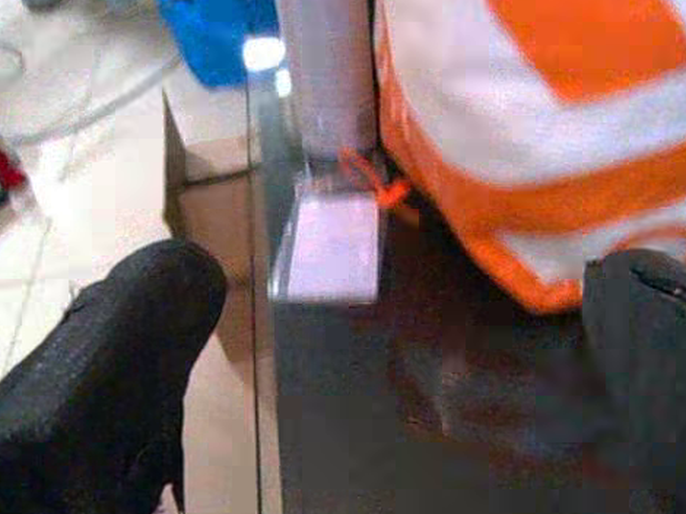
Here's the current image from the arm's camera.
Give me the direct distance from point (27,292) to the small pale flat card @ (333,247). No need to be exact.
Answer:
roughly 0.91 metres
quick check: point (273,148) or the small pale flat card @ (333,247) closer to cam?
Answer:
It's the small pale flat card @ (333,247).
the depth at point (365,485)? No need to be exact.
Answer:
Looks like 0.29 metres.
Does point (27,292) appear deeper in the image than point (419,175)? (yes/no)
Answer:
yes
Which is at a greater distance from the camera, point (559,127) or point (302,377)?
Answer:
Point (302,377) is the more distant one.
